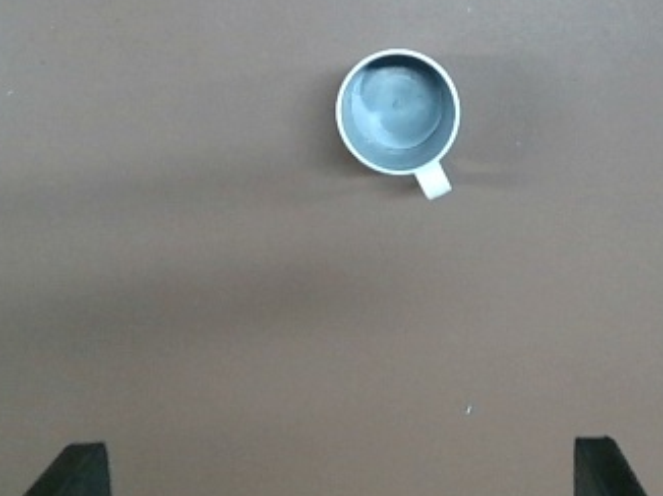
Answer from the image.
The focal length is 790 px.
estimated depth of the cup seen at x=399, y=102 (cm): 60.7
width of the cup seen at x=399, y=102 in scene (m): 0.089
